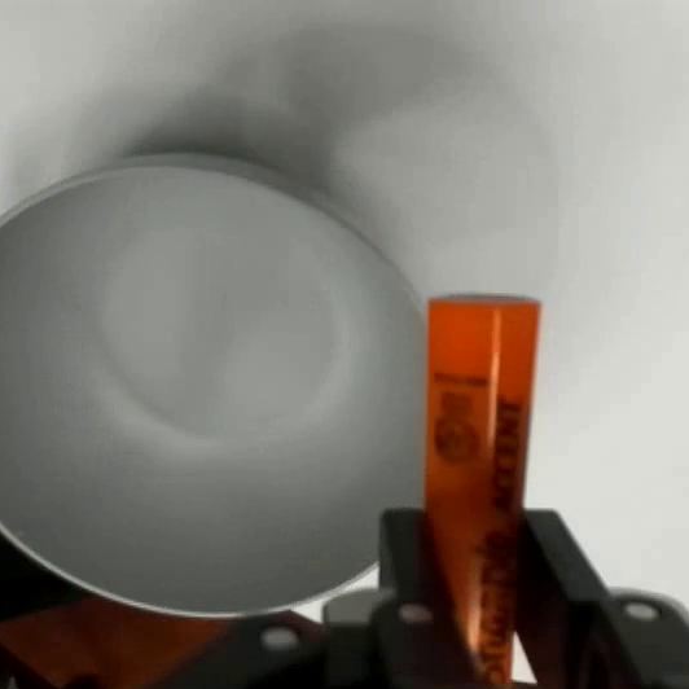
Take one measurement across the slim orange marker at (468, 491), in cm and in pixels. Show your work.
Physical size ≈ 1.6 cm
Edges: (425, 491), (522, 493)
Size in pixels = √((522 − 425)² + (493 − 491)²) = 97 px
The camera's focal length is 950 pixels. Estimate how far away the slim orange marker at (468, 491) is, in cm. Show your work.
Distance = focal length × physical size ÷ size in pixels = 950 × 1.6 ÷ 97 = 15.7 cm
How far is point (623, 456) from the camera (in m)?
0.387
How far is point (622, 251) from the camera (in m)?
0.335
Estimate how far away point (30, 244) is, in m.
0.295
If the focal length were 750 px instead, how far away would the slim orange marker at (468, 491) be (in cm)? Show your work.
Distance = focal length × physical size ÷ size in pixels = 750 × 1.6 ÷ 97 = 12.4 cm
